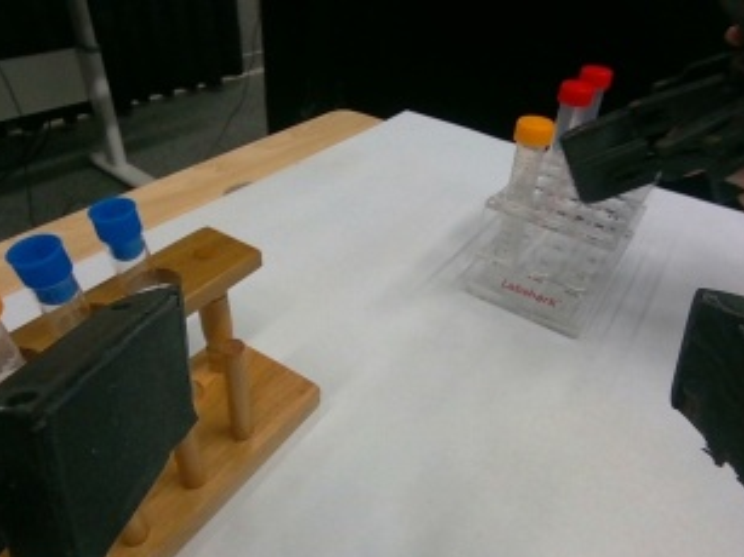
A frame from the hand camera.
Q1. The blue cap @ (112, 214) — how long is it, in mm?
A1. About 23 mm

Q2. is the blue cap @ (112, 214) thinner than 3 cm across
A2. Yes

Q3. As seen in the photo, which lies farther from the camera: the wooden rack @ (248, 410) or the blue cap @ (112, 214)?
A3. The wooden rack

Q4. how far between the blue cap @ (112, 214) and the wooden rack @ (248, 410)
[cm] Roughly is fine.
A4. About 10 cm

